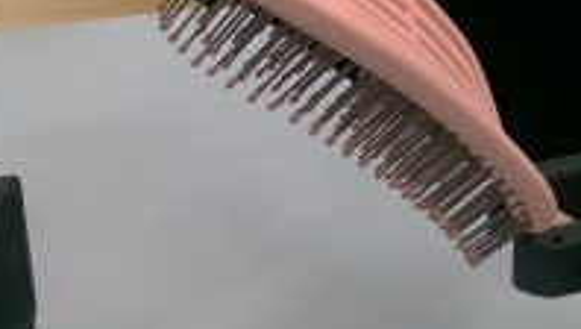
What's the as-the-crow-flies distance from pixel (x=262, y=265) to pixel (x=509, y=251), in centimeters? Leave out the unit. 18.5
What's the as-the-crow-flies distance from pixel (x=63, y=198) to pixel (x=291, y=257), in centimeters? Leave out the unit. 12.1
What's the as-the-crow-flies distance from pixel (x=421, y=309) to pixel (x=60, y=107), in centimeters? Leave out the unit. 23.5
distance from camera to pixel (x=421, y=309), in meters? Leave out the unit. 0.343
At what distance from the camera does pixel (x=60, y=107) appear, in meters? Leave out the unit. 0.370
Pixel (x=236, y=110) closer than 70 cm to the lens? yes
